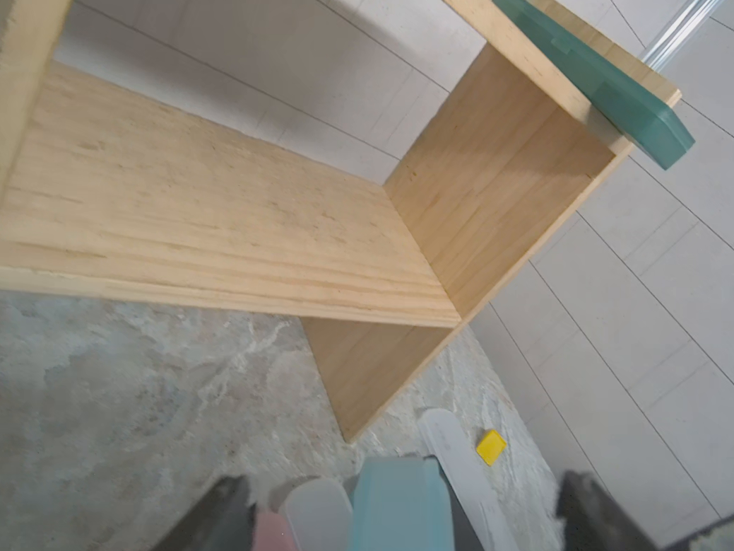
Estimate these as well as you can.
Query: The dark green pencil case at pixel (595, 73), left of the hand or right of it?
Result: right
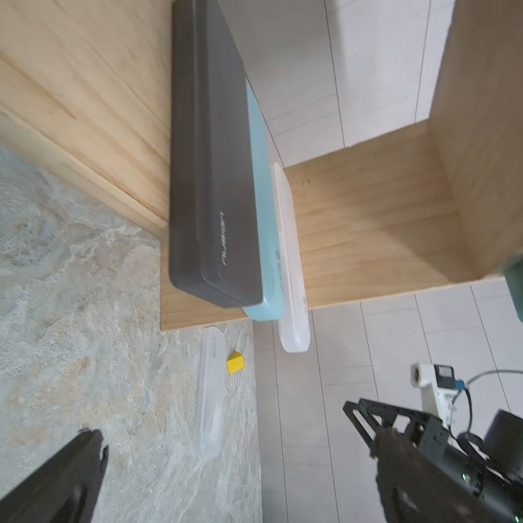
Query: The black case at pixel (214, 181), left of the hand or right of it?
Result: left
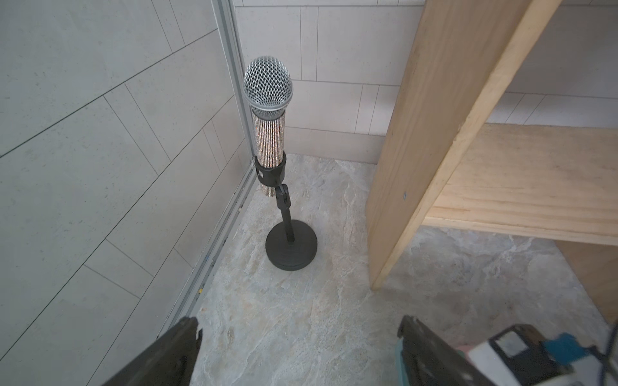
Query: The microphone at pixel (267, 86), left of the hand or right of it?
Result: left
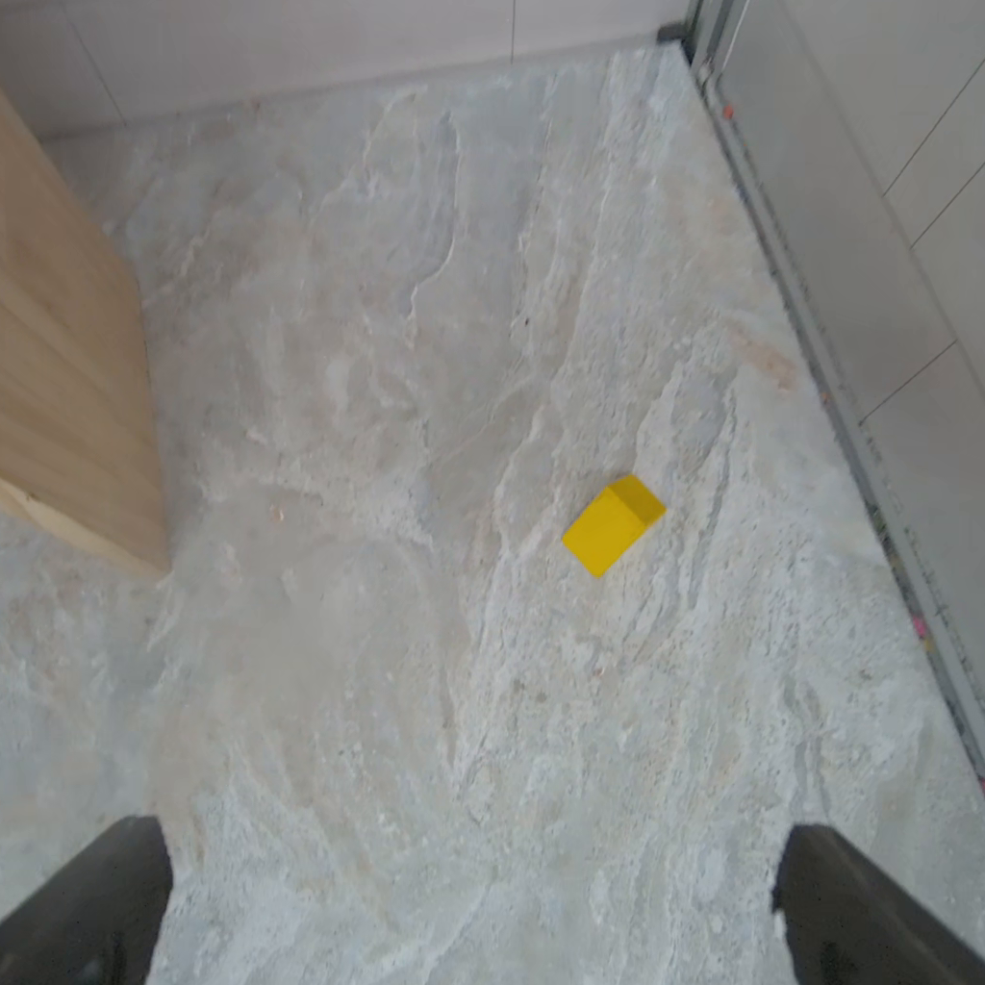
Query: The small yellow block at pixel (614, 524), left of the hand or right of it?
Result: right
